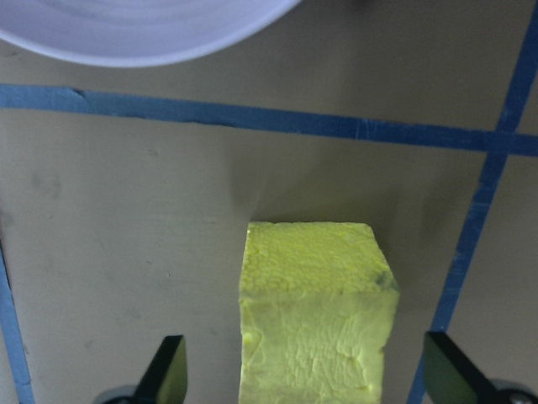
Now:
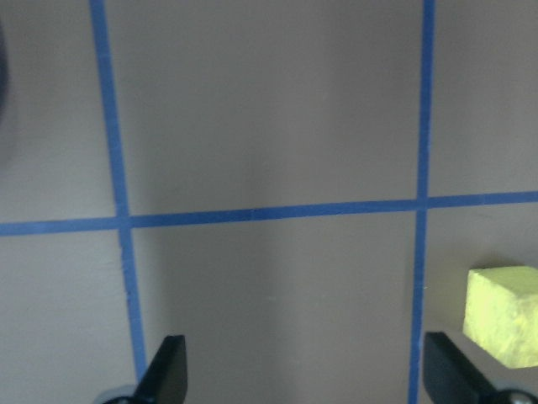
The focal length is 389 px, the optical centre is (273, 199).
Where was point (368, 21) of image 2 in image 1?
out of view
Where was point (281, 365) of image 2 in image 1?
out of view
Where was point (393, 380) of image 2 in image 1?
out of view
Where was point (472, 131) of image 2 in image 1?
out of view
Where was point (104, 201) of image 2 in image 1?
[487, 102]
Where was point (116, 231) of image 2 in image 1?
[485, 154]
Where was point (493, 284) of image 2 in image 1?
out of view
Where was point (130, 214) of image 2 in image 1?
[518, 130]
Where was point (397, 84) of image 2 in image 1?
out of view
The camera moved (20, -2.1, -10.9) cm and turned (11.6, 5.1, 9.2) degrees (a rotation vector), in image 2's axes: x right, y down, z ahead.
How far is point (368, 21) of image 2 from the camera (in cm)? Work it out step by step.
In image 1: out of view, so can't triangulate
Depth ≈ 29.2 cm
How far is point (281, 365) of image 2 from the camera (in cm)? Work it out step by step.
In image 1: out of view, so can't triangulate
Depth ≈ 34.0 cm
